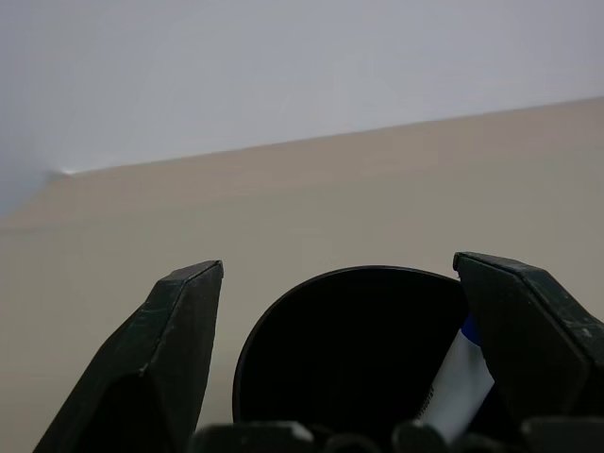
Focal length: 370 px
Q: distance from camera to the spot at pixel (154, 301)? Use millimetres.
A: It's roughly 70 mm from the lens.
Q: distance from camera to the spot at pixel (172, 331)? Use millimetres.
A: It's roughly 65 mm from the lens.
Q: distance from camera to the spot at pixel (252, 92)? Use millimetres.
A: It's roughly 626 mm from the lens.
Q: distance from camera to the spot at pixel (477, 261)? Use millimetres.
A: It's roughly 92 mm from the lens.
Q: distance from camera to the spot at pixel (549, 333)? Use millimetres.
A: It's roughly 64 mm from the lens.
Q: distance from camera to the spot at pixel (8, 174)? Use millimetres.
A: It's roughly 650 mm from the lens.
